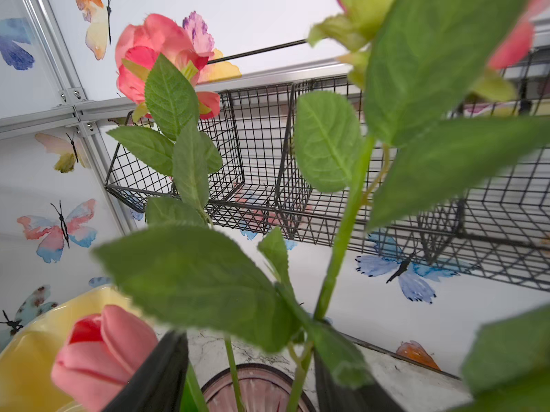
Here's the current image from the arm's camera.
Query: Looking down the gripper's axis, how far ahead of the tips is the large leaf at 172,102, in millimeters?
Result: 123 millimeters
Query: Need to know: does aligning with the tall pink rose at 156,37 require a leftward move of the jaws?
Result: yes
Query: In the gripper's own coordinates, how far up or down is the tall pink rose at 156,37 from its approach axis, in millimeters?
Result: up: 115 millimeters
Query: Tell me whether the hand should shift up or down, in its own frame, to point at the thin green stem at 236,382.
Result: down
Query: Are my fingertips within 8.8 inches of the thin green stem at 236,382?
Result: yes
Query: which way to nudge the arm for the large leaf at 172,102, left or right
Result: left
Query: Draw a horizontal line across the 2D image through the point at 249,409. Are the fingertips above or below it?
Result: above
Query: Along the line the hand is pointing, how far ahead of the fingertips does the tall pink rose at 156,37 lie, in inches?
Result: 5.6 inches
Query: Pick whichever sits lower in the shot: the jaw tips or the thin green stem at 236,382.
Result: the thin green stem at 236,382
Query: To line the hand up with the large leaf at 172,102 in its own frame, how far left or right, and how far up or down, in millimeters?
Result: left: 55 millimeters and up: 75 millimeters
